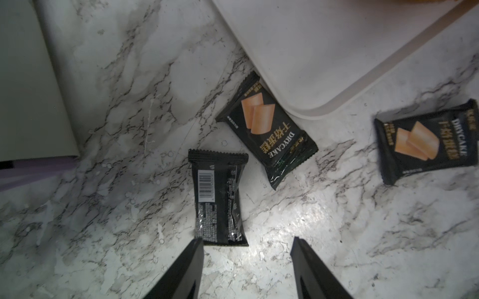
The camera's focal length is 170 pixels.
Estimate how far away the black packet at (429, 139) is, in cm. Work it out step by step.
True size ≈ 4.1 cm
Edges: (424, 114), (435, 169)
Apparent size = √((435 - 424)² + (169 - 114)²) = 56 px
Depth = focal length · true size / apparent size = 170 · 4.1 / 56 = 12.4 cm
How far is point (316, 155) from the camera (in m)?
0.148
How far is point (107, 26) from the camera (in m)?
0.146
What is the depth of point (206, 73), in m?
0.147
